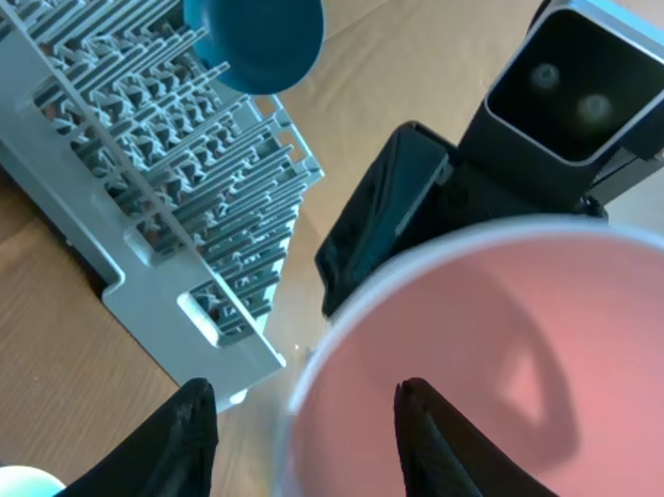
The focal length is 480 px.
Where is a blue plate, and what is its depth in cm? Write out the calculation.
Position in the image: (257, 9)
Edges: (209, 33), (323, 33)
Span in the image = 323 - 209 = 114 px
Real span ≈ 16.0 cm
Depth = focal length · real span / span in the image = 480 · 16.0 / 114 = 67.4 cm
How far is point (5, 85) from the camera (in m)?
0.329
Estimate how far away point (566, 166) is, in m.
0.161
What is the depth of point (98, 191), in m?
0.366
